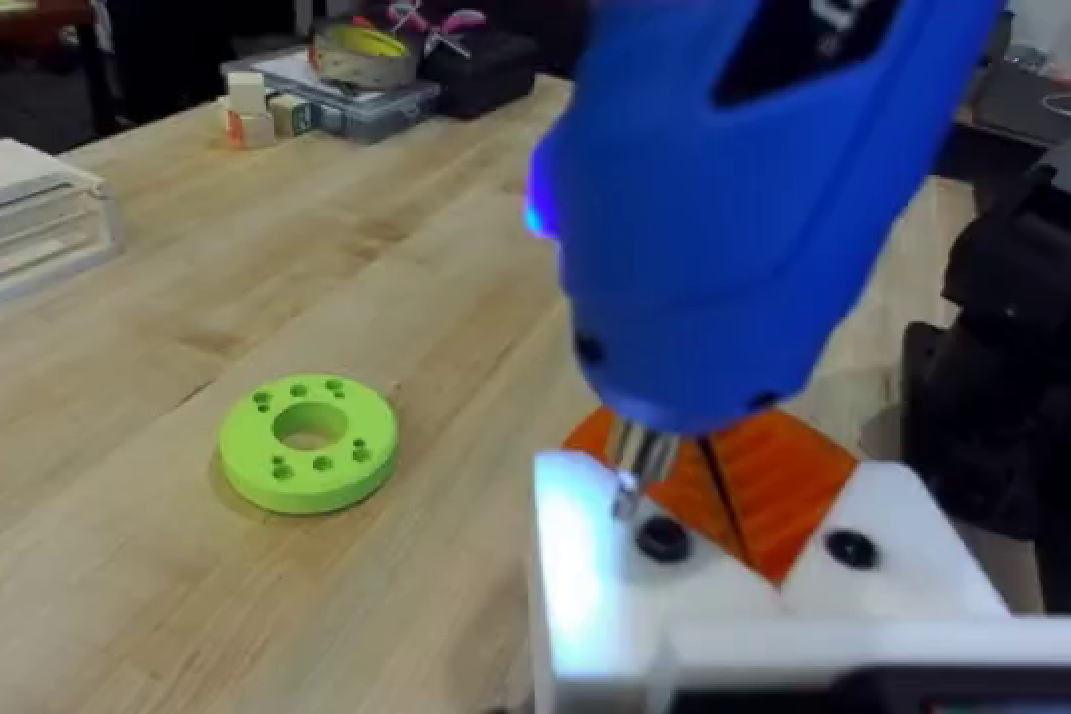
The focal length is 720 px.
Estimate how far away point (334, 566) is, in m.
0.329
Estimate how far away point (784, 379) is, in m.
0.098
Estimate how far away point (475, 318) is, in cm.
50.1
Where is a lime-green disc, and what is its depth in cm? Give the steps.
Location: (316, 409)
Opposite edges: (219, 444), (395, 444)
Size in pixels = 395 − 219 = 176 px
True size ≈ 8.6 cm
Depth = focal length × true size / size in pixels = 720 × 8.6 / 176 = 35.2 cm
